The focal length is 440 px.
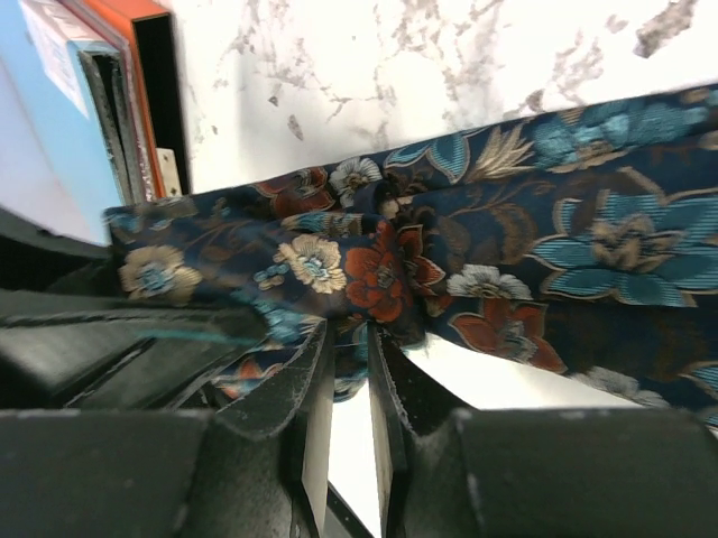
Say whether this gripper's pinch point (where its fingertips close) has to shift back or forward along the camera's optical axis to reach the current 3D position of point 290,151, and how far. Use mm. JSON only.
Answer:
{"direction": "forward", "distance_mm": 36}

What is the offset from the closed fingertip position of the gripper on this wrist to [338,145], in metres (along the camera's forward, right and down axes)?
(0.012, -0.005, -0.067)

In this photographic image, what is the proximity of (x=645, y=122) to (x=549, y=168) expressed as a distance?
21 mm

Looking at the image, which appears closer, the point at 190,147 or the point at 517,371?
the point at 517,371

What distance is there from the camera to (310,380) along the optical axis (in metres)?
0.093

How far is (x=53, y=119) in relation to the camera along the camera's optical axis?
13.43 inches

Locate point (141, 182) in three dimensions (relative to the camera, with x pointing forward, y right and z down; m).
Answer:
(0.260, -0.128, -0.053)

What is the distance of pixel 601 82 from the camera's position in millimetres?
91

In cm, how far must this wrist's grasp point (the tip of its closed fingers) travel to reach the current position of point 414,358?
3.6

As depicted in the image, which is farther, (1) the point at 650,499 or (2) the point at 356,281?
(2) the point at 356,281

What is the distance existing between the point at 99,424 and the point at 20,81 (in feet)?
1.630

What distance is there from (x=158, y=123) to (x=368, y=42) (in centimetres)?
16.3

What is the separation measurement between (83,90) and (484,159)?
0.216 m

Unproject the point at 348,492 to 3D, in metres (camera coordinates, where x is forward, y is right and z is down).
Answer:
(0.271, -0.005, 0.138)

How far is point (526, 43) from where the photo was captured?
9.9 cm

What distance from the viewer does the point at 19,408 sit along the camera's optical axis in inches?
5.33

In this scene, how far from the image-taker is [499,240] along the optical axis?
11.0cm

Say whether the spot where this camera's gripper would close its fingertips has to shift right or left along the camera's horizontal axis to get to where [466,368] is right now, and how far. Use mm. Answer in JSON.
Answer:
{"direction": "right", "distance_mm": 40}

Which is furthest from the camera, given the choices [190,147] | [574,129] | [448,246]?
[190,147]

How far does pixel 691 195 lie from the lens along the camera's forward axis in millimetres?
80

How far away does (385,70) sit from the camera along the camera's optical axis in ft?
0.433

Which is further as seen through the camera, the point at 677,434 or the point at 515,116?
the point at 515,116

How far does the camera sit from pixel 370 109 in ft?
0.467

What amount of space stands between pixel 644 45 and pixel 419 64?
57 millimetres

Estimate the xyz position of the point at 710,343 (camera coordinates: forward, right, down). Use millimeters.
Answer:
(86, 70, 15)

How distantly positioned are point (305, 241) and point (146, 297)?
0.058m

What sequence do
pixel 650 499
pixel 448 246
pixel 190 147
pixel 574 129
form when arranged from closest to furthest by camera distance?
1. pixel 650 499
2. pixel 574 129
3. pixel 448 246
4. pixel 190 147
